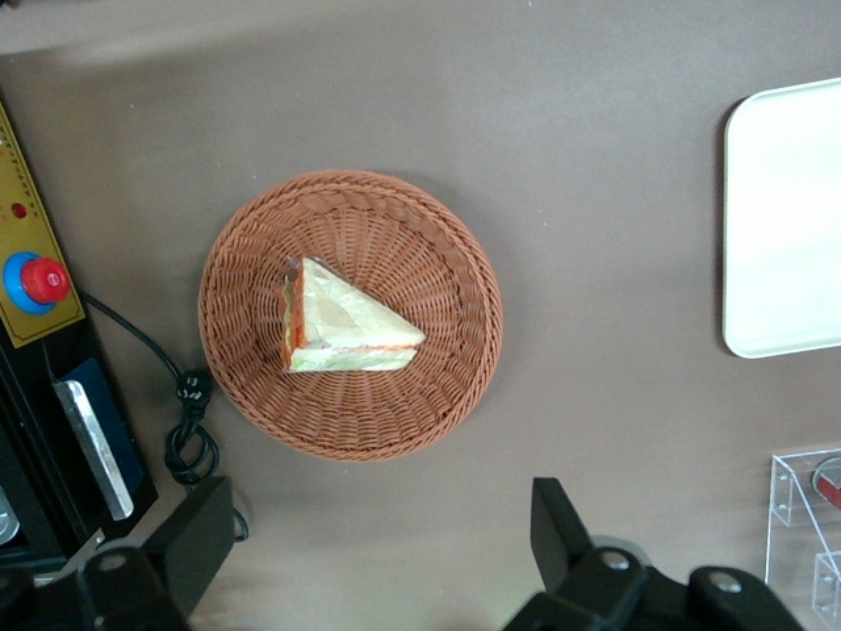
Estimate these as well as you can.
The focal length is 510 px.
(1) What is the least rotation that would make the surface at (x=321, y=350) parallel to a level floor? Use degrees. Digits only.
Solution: 41
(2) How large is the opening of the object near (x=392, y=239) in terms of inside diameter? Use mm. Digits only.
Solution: 275
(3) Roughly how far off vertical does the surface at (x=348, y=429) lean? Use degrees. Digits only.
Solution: 36
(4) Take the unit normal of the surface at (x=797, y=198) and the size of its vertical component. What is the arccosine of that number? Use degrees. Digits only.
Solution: 1
